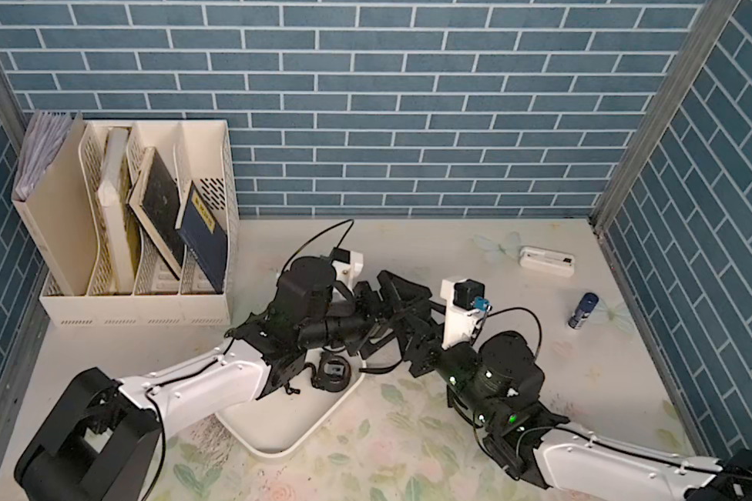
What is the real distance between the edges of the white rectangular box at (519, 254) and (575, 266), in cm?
11.5
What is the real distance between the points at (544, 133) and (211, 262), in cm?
69.2
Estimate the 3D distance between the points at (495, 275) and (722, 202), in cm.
39.3
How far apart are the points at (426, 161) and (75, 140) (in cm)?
66.5
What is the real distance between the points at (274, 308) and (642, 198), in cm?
86.3
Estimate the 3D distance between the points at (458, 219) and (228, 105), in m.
0.56
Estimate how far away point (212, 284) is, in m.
1.08
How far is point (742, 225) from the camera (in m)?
0.87
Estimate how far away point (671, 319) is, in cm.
105.2
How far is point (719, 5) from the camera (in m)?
0.89
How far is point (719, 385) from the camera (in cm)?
92.6
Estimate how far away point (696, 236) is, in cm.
98.0
